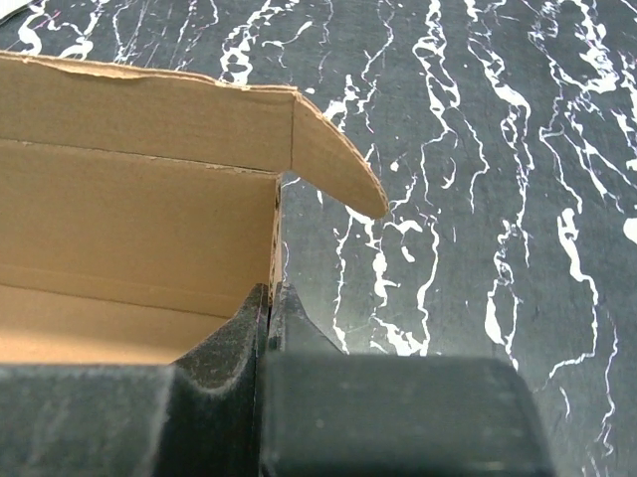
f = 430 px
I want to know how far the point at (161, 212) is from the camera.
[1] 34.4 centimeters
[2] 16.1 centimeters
[2] 16.1 centimeters
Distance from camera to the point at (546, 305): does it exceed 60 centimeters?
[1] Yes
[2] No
[2] No
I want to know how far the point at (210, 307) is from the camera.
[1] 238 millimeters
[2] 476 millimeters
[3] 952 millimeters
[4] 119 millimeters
[1] 238 millimeters
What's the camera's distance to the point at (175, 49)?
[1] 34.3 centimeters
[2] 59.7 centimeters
[1] 34.3 centimeters
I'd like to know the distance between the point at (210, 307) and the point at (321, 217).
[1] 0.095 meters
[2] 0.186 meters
[1] 0.095 meters
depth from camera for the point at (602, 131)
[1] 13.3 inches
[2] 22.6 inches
[1] 13.3 inches
